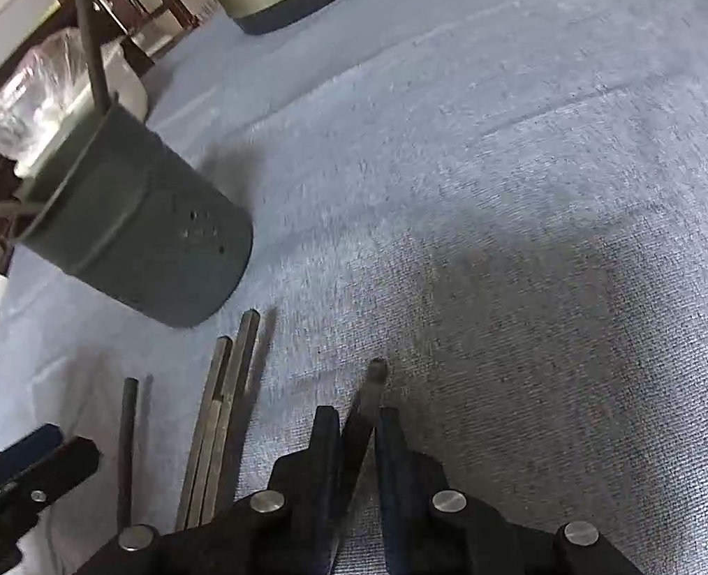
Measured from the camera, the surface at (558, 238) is 13.4 centimeters away.
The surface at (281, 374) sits 16.2 centimeters from the camera.
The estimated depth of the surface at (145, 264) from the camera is 17.7 centimeters.
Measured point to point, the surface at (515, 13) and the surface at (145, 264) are 24.0 centimeters apart.
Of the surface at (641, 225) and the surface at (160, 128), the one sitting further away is the surface at (160, 128).
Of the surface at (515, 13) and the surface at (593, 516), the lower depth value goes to the surface at (593, 516).
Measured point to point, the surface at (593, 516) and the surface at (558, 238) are 9.0 centimeters apart.
